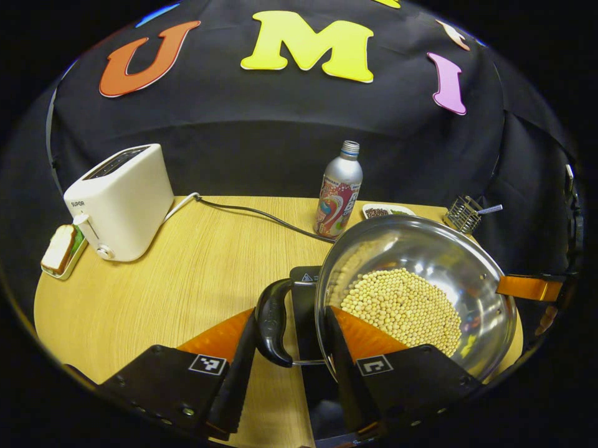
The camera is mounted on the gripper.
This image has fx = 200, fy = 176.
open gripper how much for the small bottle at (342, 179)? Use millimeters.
about 56 millimeters
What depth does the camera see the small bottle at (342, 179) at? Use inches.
about 10.6 inches
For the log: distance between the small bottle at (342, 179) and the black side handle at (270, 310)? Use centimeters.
about 21.8 centimeters
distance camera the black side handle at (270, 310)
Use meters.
about 0.126 meters
